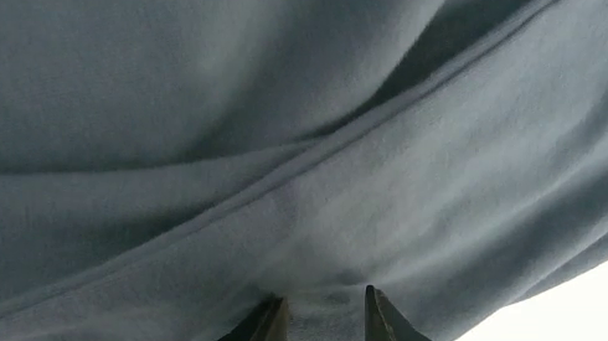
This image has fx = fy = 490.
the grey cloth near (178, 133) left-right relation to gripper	left
